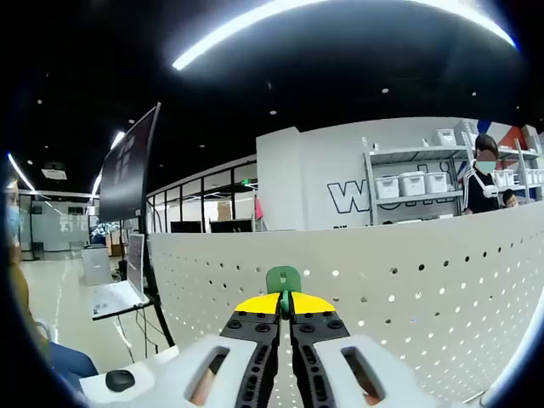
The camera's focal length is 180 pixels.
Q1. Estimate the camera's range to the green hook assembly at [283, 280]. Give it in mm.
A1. 118 millimetres

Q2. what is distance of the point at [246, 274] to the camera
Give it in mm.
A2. 180 millimetres

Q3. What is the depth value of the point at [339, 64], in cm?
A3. 150.3 centimetres

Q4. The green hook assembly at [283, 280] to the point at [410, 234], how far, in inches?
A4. 4.2 inches

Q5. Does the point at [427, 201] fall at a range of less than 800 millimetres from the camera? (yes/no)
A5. No

